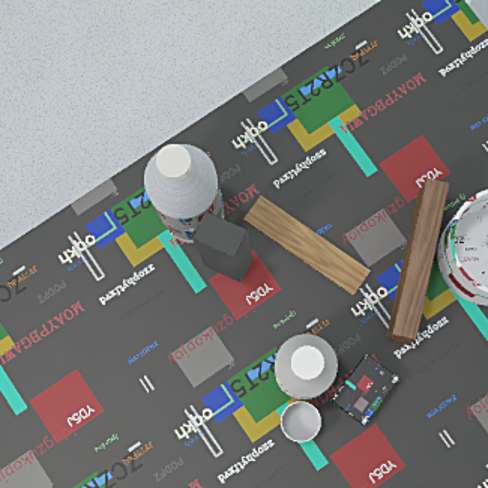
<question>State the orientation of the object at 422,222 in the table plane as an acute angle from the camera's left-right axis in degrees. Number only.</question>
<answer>76</answer>
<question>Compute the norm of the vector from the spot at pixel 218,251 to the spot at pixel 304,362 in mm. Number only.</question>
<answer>128</answer>
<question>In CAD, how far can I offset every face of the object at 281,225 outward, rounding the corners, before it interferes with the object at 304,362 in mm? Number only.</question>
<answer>66</answer>
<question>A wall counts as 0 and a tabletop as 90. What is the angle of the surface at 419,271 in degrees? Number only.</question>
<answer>90</answer>
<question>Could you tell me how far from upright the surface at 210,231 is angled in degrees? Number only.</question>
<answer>90</answer>
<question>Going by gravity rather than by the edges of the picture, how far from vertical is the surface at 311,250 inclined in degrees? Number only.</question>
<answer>90</answer>
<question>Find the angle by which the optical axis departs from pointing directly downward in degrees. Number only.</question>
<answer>12</answer>
